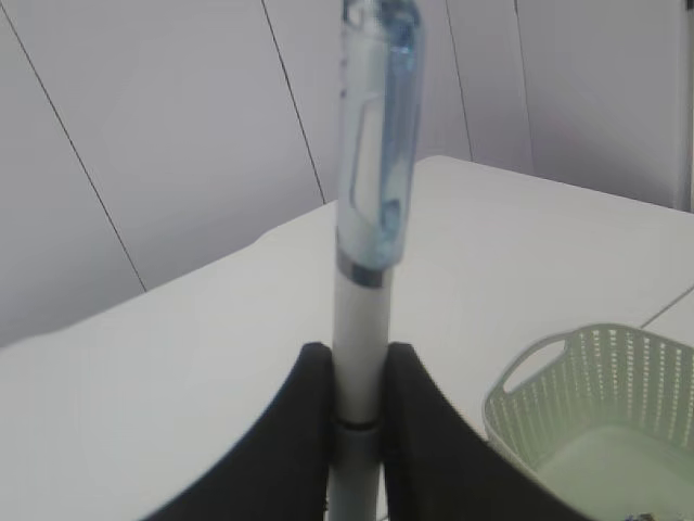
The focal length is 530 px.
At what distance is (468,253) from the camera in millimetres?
726

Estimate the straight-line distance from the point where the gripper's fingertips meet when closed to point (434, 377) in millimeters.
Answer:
435

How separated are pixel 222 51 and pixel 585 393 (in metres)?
0.730

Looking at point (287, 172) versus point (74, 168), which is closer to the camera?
point (74, 168)

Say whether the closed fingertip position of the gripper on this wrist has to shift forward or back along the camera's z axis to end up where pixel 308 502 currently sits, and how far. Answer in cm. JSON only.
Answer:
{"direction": "back", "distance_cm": 5.2}

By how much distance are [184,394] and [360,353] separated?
55.7 centimetres

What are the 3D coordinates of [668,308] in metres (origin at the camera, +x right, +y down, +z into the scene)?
(0.322, 0.066, 0.541)

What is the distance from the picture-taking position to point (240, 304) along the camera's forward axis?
0.752 metres

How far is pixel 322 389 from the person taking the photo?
0.096 meters

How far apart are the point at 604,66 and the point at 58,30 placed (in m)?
0.777

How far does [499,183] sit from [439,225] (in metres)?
0.154

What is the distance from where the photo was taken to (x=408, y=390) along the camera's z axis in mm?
95

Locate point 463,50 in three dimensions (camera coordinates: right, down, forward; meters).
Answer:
(0.232, -0.385, 1.075)

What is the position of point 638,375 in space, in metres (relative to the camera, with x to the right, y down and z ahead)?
(0.221, 0.100, 0.409)

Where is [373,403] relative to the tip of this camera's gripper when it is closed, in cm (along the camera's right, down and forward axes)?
(0.3, 0.0, -1.3)

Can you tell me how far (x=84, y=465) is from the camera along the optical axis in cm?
54.3

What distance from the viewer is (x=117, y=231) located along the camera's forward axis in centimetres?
88.0

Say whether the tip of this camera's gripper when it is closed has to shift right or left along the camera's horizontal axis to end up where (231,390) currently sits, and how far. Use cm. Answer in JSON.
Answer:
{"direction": "left", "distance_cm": 13.1}

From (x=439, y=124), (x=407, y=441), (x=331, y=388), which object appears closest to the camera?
(x=407, y=441)

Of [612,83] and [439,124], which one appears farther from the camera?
[439,124]

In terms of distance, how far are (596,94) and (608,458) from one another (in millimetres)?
580

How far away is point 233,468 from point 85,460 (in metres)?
0.572

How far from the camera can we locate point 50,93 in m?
0.778

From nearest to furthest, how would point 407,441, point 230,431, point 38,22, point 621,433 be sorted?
point 407,441 → point 621,433 → point 230,431 → point 38,22

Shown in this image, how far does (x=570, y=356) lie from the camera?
0.415 meters

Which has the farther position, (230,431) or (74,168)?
(74,168)

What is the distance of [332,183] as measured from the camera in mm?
1045
